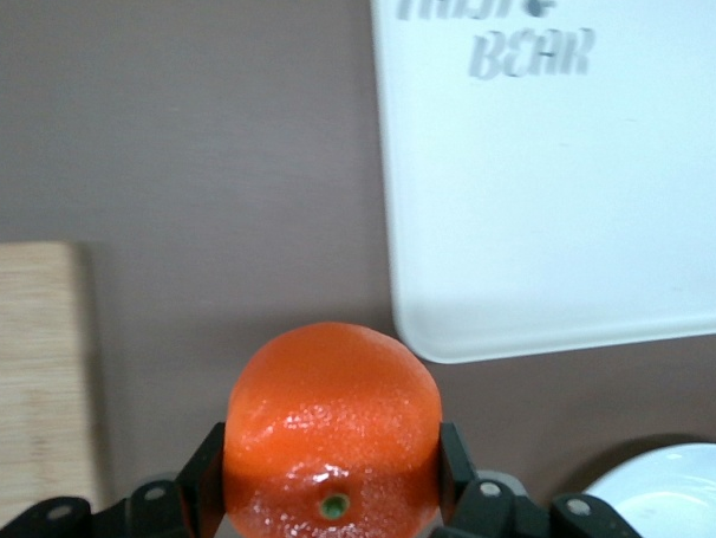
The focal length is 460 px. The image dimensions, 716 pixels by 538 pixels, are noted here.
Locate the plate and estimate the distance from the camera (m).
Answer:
[679,500], 0.322 m

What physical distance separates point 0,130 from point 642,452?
464 millimetres

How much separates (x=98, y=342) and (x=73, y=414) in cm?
4.2

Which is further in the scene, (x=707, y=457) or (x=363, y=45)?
(x=707, y=457)

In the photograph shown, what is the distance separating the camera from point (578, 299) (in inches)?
11.99

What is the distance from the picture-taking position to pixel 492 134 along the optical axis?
0.952 ft

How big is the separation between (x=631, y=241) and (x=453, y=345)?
0.142 m

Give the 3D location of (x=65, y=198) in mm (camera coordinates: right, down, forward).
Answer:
(-173, -42, 271)

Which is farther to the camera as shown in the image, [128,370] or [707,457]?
[707,457]

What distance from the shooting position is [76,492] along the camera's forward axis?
26.9 cm

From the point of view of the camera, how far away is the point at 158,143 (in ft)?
0.900

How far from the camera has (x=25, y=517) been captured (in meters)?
0.103

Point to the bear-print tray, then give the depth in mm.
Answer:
(549, 193), 297 mm

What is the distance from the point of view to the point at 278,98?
0.917ft

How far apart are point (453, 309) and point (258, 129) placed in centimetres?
16.6

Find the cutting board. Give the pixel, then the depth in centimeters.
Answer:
(30, 371), 26.2 centimeters

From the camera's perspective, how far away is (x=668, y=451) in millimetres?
298

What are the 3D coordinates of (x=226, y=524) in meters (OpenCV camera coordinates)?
(-0.084, 0.164, 0.292)

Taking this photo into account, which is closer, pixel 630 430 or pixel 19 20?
pixel 19 20

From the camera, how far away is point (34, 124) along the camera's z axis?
267mm
